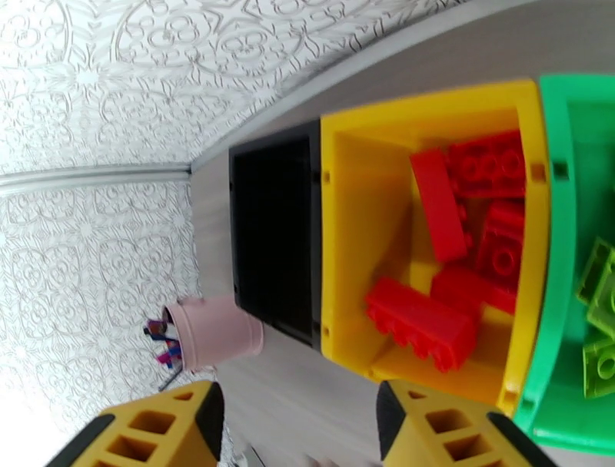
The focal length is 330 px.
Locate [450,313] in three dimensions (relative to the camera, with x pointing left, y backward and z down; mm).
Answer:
(-74, -151, 39)

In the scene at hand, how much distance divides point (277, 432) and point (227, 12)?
1.704ft

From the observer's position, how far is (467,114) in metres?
0.114

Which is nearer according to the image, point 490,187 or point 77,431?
point 490,187

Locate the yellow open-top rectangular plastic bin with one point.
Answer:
(361, 207)

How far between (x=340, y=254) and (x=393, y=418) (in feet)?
0.368

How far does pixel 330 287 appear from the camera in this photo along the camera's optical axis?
0.594 ft

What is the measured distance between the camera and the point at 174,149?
0.523m

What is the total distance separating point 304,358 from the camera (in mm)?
345

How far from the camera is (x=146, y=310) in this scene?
23.50 inches

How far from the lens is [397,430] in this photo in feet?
0.229

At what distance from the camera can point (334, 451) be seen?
31.8 cm

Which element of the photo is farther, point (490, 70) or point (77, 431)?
point (77, 431)

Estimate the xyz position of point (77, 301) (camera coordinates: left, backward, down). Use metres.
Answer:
(0.452, -0.508, 0.127)

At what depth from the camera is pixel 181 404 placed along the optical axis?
0.235 feet

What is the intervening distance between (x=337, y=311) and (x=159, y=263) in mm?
541

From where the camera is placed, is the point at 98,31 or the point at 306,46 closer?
the point at 98,31

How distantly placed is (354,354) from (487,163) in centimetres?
13.8
